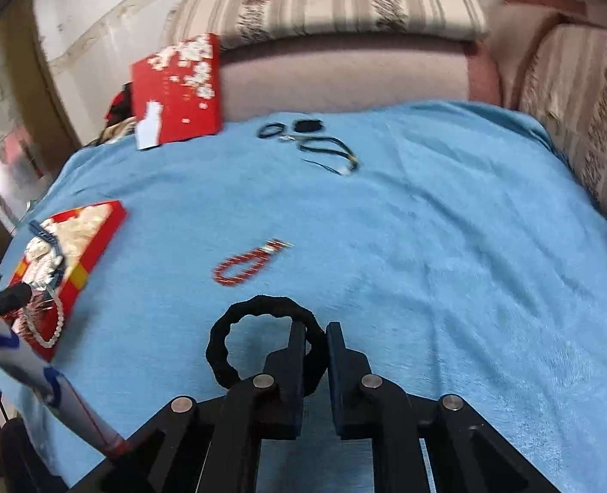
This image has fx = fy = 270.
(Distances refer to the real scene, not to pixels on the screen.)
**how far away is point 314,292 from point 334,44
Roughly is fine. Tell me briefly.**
Approximately 52cm.

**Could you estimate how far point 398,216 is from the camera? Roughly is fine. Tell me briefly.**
The depth is 25cm.

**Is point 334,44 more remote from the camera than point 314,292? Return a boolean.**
True

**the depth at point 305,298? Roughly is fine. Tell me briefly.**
Roughly 21cm from the viewpoint.

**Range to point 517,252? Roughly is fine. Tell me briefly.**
It's 19cm away.

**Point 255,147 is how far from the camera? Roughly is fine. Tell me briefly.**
41cm.

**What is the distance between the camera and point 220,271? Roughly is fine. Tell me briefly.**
25cm or so.

